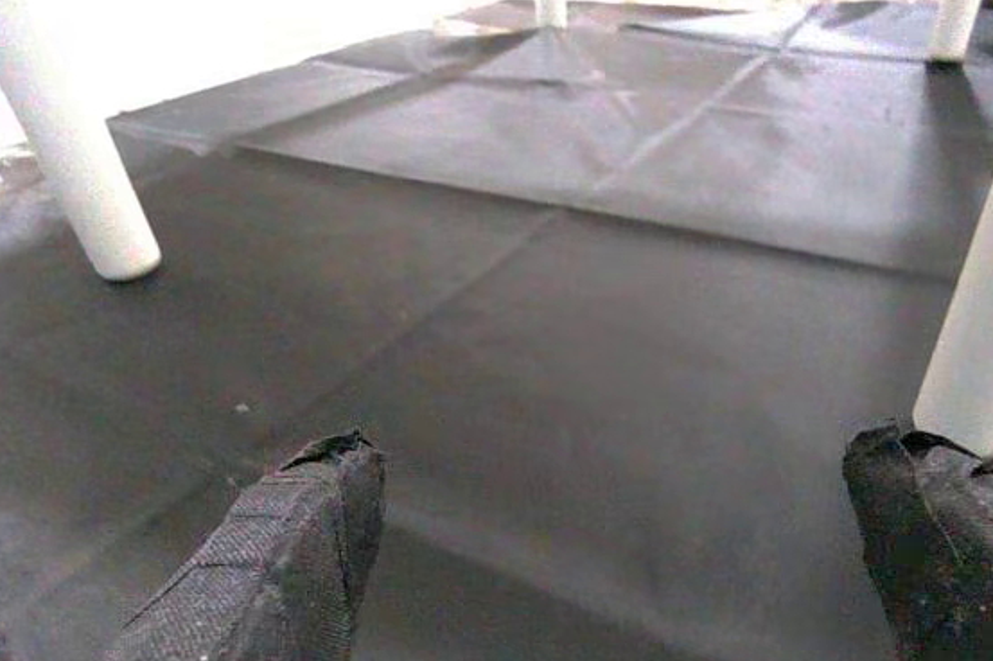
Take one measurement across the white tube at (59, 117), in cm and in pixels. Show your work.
True size: about 2.7 cm
Edges: (27, 134), (88, 103)
Size in the image = sqrt((88 - 27)^2 + (134 - 103)^2) = 68 px
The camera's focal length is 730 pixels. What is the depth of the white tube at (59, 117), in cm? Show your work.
Distance = focal length * true size / size in the image = 730 * 2.7 / 68 = 29.0 cm
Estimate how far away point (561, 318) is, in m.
0.303
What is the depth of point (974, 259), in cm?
19.2
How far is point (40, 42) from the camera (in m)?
0.282
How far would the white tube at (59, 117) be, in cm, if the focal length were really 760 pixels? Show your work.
Distance = focal length * true size / size in the image = 760 * 2.7 / 68 = 30.2 cm
